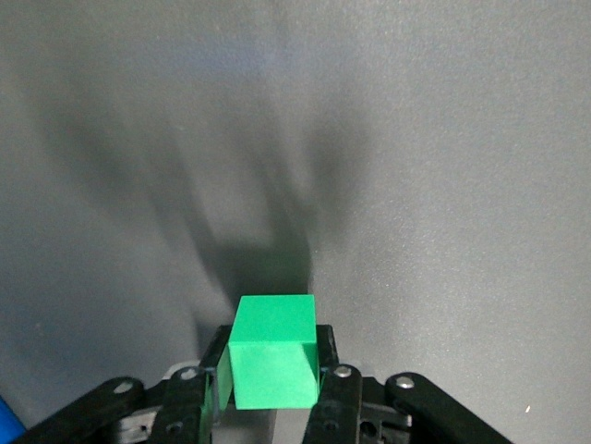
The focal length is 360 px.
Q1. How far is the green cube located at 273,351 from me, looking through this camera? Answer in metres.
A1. 0.139

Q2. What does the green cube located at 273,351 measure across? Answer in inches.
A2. 1.3

